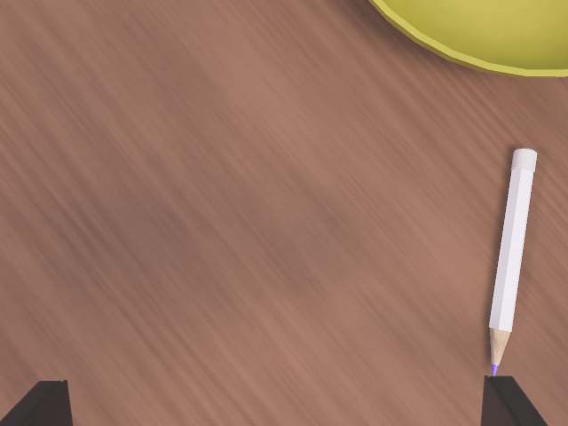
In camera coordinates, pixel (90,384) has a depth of 23.5 cm.
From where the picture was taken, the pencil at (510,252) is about 22.9 cm away.
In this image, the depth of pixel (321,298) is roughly 23.8 cm.
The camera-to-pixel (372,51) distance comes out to 25.6 cm.
